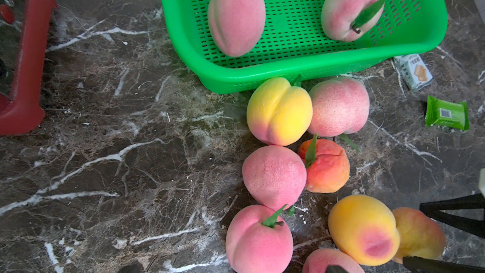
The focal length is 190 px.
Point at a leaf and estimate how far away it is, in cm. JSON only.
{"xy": [311, 152], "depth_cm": 24.7}
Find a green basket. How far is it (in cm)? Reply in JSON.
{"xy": [294, 50], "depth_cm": 32.0}
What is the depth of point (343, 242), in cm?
24.4
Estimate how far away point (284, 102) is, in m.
0.23
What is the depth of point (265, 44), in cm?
31.1
